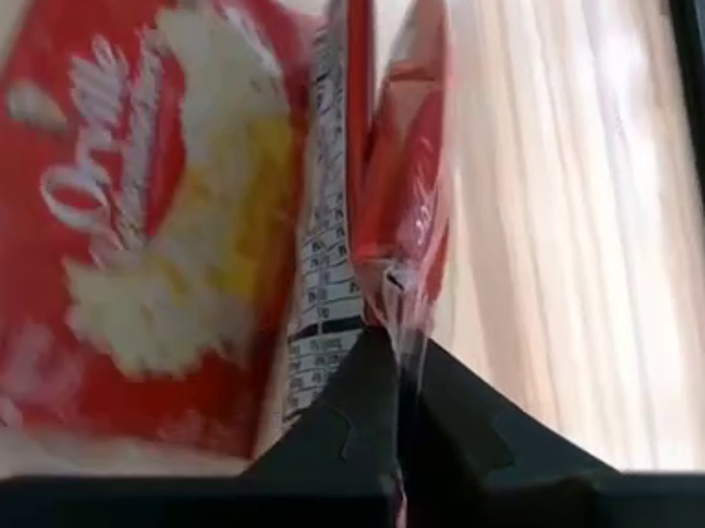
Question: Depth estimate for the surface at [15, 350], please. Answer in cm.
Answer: That's 14.6 cm.

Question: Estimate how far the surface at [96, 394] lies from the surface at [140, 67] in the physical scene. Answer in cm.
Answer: Just about 9.4 cm.

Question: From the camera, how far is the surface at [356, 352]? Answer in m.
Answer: Around 0.092 m.

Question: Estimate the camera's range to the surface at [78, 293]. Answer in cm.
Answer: That's 15.6 cm.

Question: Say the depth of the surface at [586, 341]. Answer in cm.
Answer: Depth: 33.5 cm.

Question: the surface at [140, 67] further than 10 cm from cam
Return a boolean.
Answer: true

